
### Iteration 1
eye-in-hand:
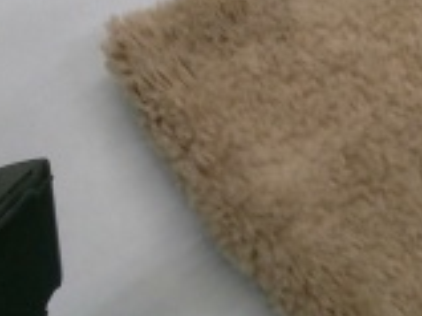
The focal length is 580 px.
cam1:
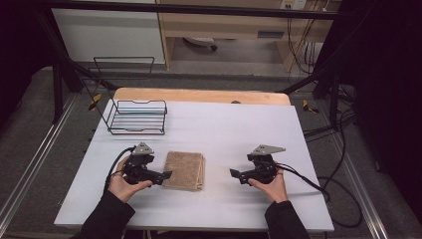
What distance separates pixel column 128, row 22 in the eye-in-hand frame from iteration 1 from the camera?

~16.0 cm

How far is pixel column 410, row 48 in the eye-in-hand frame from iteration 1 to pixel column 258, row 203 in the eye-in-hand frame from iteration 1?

~6.9 cm


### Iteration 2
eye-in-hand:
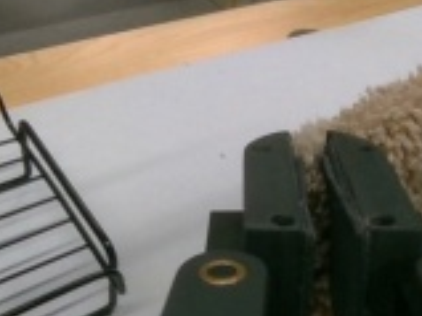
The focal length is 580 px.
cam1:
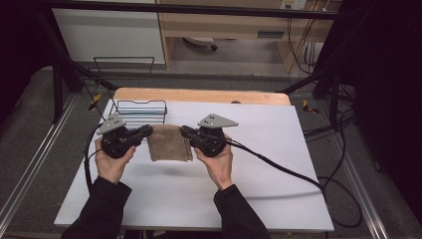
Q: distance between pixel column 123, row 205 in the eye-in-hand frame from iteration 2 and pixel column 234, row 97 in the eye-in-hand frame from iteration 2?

~13.4 cm

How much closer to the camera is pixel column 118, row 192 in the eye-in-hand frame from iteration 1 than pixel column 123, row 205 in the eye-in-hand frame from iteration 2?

18.0 cm

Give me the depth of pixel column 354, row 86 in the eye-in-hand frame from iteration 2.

~45.3 cm

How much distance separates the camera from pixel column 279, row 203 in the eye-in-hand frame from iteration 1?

~14.0 cm

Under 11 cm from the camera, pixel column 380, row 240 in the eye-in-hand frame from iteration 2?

Yes

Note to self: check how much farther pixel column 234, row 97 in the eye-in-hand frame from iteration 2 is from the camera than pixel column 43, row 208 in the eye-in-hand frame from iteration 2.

~9.6 cm

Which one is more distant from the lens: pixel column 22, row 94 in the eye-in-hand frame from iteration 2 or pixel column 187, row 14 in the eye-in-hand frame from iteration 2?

Pixel column 187, row 14 in the eye-in-hand frame from iteration 2

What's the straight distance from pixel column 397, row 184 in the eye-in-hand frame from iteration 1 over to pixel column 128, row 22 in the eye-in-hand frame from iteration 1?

~8.4 cm

